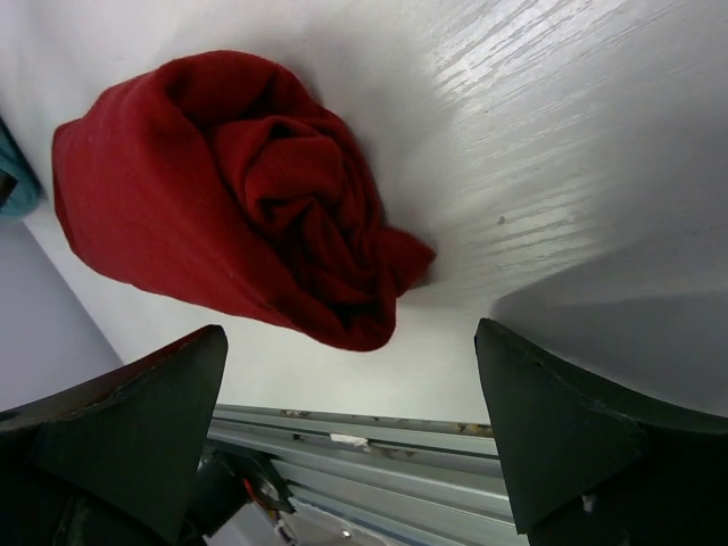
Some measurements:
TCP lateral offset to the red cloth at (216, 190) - 3.6 cm to the left
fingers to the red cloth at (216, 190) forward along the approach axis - 1.6 cm
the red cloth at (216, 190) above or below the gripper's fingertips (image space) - above
